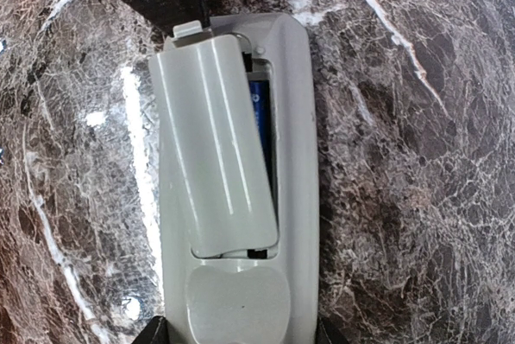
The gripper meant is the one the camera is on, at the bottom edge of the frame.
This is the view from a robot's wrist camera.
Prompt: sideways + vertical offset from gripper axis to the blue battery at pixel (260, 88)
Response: The gripper should go 0.5 cm right and 7.6 cm up.

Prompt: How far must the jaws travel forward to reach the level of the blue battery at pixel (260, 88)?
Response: 2.3 cm in the pointing direction.

